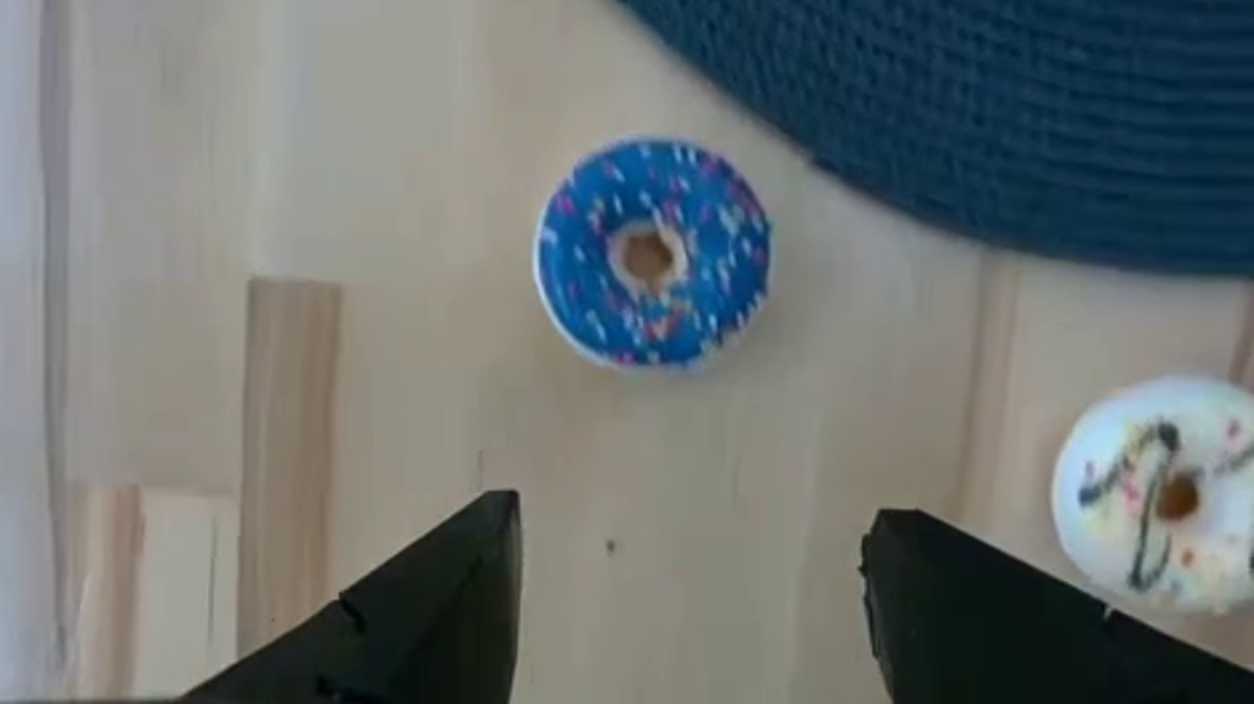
If the blue donut at pixel (655,228) is struck on the side facing toward the cream donut at pixel (1183,500), which way does it get knocked from the camera's view, left or right? -> left
If the blue donut at pixel (655,228) tows the cream donut at pixel (1183,500) behind it, which way is the pair heading in the image, left or right? -> left
